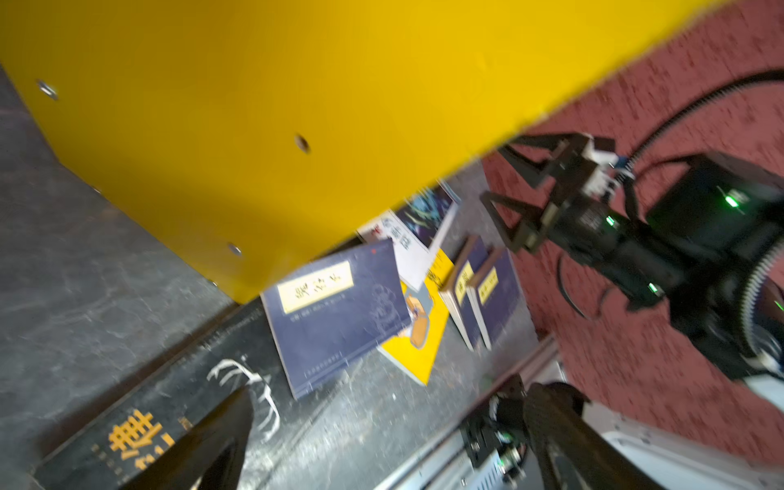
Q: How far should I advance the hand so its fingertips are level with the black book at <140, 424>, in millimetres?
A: 82 millimetres
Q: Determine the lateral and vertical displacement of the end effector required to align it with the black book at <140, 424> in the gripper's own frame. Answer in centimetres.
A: 20 centimetres left; 14 centimetres down
